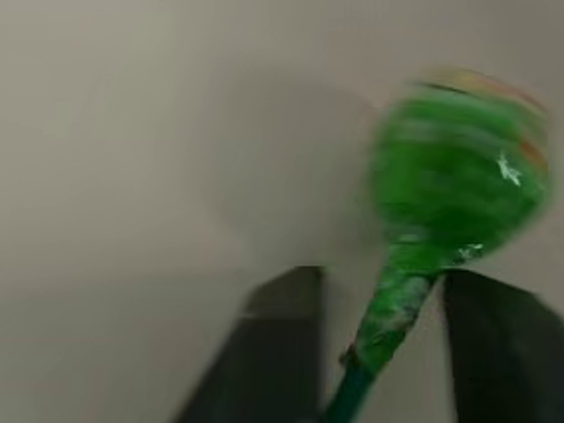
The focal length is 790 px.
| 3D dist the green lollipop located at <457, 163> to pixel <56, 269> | 1.9 in |
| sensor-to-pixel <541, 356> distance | 2.9 in |
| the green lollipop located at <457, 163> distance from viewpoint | 3.5 in |
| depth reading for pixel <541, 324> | 3.0 in |
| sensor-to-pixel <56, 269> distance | 3.7 in |
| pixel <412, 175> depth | 3.6 in |
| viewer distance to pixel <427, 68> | 4.3 in |
